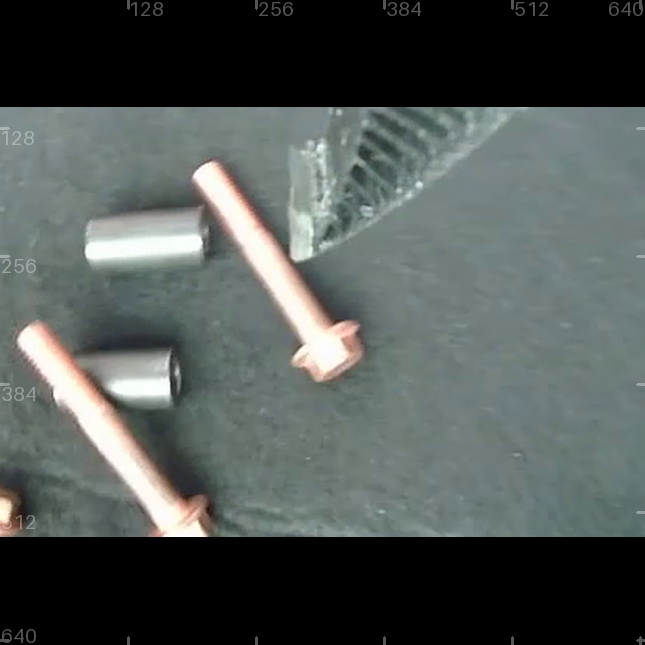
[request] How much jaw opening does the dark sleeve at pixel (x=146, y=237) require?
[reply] about 1.6 cm
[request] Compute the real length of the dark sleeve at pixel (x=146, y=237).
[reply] about 3.6 cm
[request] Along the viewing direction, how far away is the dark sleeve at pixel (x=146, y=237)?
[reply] about 20.4 cm
